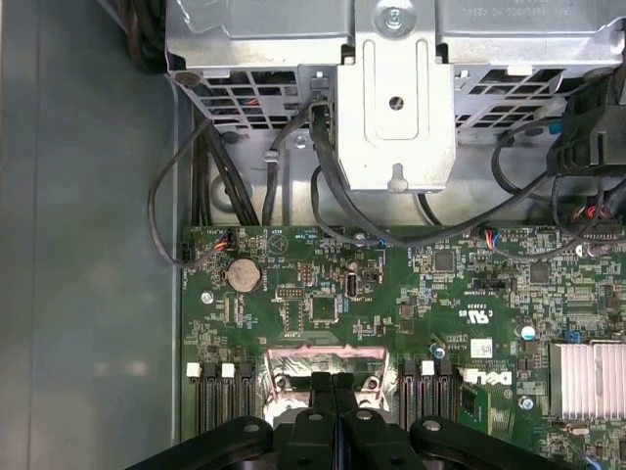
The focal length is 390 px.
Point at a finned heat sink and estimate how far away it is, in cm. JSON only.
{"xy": [587, 377], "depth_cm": 22.5}
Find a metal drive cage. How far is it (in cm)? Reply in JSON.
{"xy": [396, 98], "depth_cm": 16.1}
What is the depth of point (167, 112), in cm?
22.7
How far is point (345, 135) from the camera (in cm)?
16.0
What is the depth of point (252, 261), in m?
0.236
